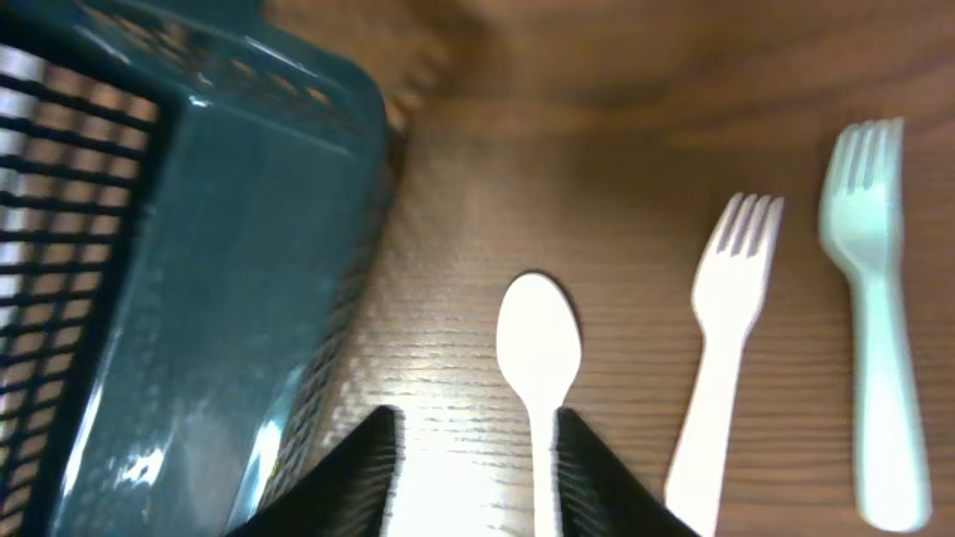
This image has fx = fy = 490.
gripper advance to level with the basket at 197,188: 13.4 centimeters.
the basket at 197,188 left-right relation to gripper: Left.
estimated depth of the white plastic utensil handle at 893,490: 19.4 centimeters.
